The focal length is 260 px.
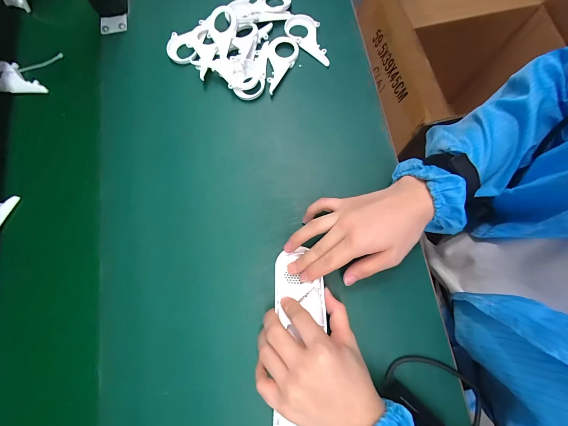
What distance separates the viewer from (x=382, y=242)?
0.261 m

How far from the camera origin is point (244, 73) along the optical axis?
375mm

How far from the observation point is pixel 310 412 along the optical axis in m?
0.218

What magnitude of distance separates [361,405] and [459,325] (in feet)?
0.435

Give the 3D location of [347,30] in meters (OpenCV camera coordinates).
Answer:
(0.125, -0.358, 0.518)

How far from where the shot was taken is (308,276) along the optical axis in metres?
0.288

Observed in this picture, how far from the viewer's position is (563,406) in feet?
0.572

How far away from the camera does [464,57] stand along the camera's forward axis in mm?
939

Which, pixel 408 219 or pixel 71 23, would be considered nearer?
pixel 408 219

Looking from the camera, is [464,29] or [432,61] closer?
[464,29]

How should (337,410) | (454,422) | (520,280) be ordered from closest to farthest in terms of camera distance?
(337,410) < (520,280) < (454,422)

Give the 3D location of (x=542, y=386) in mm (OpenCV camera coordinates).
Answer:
(183, 123, 187)

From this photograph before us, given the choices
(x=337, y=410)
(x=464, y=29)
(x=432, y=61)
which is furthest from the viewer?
(x=432, y=61)

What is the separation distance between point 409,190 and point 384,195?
0.025 m

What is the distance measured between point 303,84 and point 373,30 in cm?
36.6

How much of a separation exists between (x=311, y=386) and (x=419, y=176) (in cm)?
22.2

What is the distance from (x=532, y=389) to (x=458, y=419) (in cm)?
12.8

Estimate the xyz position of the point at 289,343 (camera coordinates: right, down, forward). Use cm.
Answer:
(0.5, 11.4, 23.0)

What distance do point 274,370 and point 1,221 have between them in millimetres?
401

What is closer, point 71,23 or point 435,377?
point 435,377

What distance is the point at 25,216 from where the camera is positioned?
0.394 m

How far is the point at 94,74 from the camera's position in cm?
38.4

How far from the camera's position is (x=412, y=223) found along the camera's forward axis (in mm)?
263
